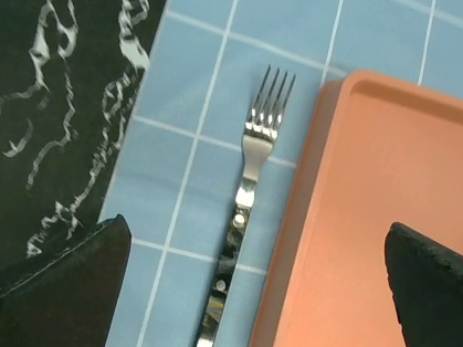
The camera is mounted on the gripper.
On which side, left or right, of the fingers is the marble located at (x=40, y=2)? Left
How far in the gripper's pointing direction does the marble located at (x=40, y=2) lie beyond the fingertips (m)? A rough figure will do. 0.20 m
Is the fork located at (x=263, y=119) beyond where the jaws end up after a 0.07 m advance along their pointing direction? Yes
